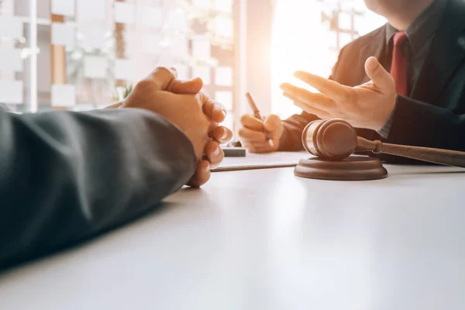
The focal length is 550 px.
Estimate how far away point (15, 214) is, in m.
0.45
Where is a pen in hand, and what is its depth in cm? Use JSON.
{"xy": [258, 116], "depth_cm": 127.1}
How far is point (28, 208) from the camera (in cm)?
45.5
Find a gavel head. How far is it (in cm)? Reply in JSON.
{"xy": [329, 139], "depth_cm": 70.6}
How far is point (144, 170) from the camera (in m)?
0.54
